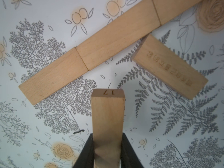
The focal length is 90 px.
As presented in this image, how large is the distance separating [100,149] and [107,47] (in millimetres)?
87

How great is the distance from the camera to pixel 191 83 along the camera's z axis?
101 mm

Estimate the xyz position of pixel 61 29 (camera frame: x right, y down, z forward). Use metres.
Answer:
(-0.053, -0.053, 0.095)

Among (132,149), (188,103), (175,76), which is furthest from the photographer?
(188,103)

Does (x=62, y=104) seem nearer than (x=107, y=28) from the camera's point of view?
No

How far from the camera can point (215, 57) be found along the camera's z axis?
11.0 centimetres

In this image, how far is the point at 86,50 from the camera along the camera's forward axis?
8.8 centimetres

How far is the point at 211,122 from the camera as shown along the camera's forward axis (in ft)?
0.430

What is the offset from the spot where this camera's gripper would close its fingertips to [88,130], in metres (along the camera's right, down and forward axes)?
(-0.027, 0.008, 0.032)

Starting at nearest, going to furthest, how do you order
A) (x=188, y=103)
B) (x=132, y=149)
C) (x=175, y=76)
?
(x=132, y=149) → (x=175, y=76) → (x=188, y=103)

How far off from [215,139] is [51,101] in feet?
0.744

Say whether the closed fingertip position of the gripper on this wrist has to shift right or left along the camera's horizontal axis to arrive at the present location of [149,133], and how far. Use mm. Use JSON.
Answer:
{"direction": "right", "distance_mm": 56}

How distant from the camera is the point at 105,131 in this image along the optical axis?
7.8 centimetres

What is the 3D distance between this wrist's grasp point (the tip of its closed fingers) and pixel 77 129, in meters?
0.053

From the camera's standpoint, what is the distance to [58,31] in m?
0.095

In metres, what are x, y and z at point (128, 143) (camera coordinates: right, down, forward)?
(0.014, 0.046, 0.079)

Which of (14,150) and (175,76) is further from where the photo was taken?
(14,150)

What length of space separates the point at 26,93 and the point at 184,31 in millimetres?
177

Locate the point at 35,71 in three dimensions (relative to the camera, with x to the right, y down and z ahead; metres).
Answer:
(-0.090, -0.013, 0.105)

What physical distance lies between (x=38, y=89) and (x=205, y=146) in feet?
0.749

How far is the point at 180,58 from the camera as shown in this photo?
0.309 feet

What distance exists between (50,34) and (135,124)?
14.1 cm

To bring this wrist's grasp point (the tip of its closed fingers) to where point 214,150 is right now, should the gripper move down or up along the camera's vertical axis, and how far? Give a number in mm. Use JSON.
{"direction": "down", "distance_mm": 37}

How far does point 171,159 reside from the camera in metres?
0.145

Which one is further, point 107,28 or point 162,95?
point 162,95

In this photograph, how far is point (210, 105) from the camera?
0.125 m
